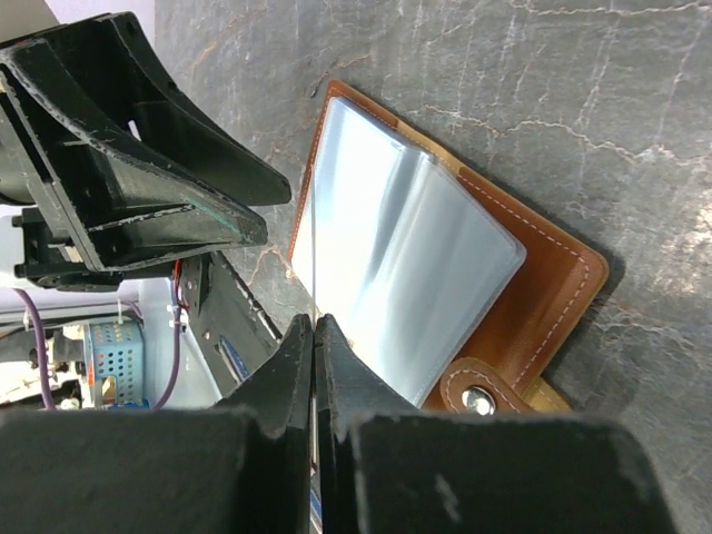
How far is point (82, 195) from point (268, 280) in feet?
0.474

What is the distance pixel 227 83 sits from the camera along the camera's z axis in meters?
0.375

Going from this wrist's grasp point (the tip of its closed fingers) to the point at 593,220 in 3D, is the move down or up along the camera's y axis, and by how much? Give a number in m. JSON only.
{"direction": "up", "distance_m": 0.030}

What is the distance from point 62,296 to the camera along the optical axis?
738 mm

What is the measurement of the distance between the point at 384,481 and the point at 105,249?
0.725 feet

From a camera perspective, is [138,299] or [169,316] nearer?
[169,316]

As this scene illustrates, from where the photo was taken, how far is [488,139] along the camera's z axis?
161mm

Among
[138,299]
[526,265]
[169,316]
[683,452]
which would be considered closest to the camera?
[683,452]

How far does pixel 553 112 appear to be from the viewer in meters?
0.141

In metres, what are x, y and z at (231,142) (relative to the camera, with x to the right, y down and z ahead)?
(-0.063, -0.063, 0.240)

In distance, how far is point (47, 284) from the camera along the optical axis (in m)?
0.429

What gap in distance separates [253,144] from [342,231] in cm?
15.1

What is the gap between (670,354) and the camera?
119mm

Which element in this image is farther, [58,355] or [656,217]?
[58,355]

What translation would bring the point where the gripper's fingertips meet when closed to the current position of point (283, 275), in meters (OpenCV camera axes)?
(-0.034, -0.012, 0.157)

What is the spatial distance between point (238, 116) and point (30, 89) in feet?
0.631

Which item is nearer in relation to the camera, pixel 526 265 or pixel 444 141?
pixel 526 265

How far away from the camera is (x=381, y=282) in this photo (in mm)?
198

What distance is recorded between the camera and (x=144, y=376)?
0.824m

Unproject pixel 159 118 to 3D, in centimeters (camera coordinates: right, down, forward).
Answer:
(-9.9, -7.5, 23.6)

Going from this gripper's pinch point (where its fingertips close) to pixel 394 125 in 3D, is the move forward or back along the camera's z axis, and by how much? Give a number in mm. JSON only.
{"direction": "forward", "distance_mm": 50}

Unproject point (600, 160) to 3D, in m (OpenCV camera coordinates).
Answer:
(0.064, -0.028, 0.131)

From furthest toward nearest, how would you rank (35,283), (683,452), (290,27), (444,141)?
(35,283)
(290,27)
(444,141)
(683,452)

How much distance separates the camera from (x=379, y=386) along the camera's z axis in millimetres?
89

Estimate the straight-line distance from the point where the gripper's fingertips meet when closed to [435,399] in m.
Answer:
0.057

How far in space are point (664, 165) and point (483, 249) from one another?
0.163 ft

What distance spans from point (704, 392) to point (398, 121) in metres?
0.135
